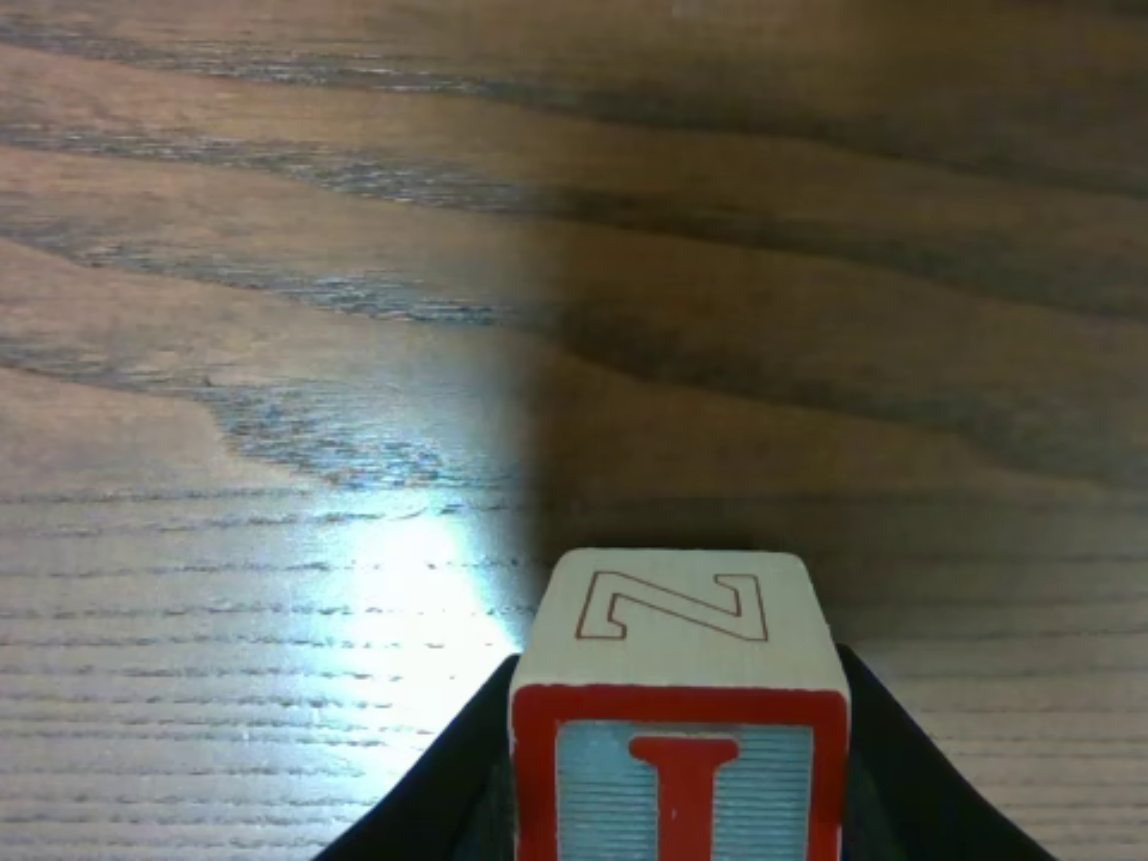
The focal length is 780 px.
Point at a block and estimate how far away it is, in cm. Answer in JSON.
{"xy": [680, 682], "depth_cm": 6.9}
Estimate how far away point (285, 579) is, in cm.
10.0
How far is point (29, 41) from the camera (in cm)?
8.4
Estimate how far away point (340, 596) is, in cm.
10.1
